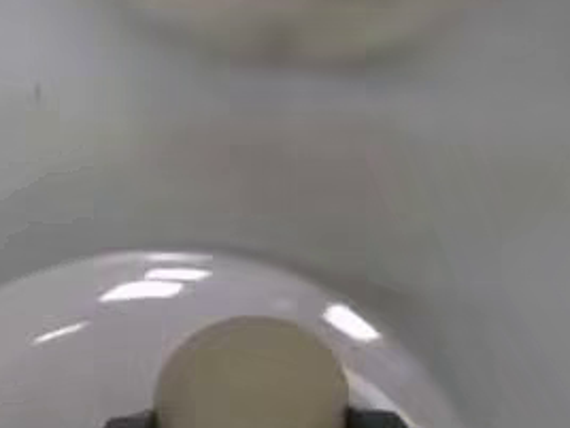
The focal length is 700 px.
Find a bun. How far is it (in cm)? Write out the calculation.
Pixel: (249, 405)
Edge pixels: (155, 404), (348, 401)
Span in the image = sqrt((348 - 155)**2 + (404 - 401)**2) = 193 px
Real span ~ 6.3 cm
Distance from the camera = focal length * real span / span in the image = 700 * 6.3 / 193 = 22.8 cm
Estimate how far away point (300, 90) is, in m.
0.362
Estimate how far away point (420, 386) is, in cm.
33.5
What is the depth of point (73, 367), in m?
0.326
